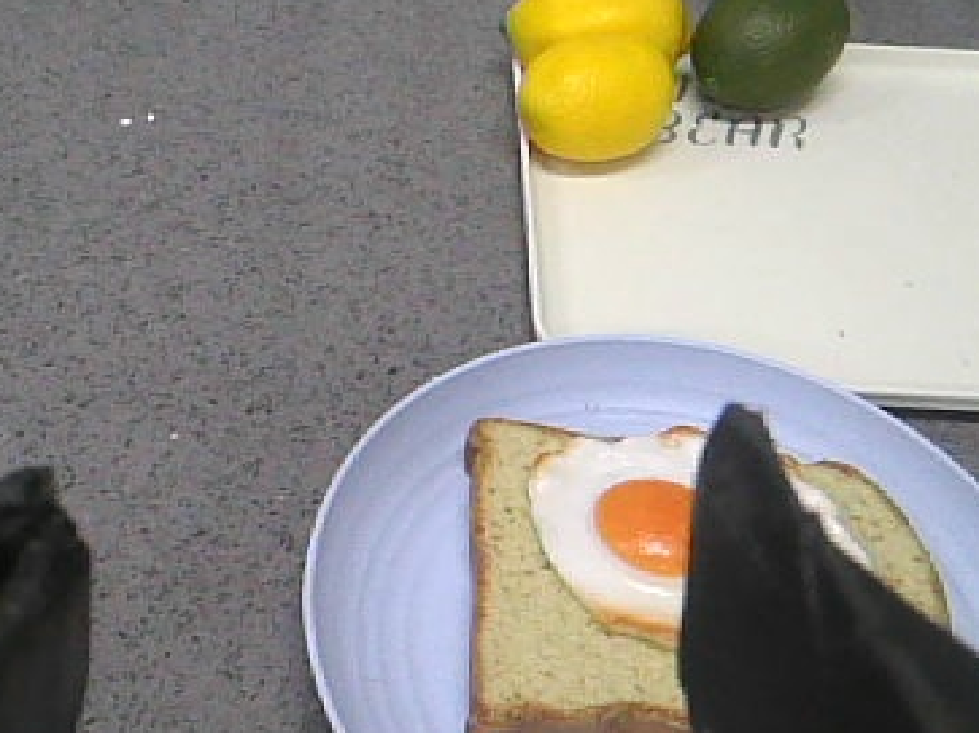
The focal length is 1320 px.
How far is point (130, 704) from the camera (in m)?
0.387
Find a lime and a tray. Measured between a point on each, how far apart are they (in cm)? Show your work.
Lime: at (775, 25), depth ≈ 61.6 cm
Tray: at (966, 233), depth ≈ 58.3 cm
Offset across the image ≈ 12.3 cm
Depth offset = 61.6 − 58.3 = 3.3 cm
Distance = √(offset across the image² + depth offset²) = √(12.3² + 3.3²) = 12.7 cm
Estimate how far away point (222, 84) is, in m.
0.655
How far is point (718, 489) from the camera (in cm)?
11.1
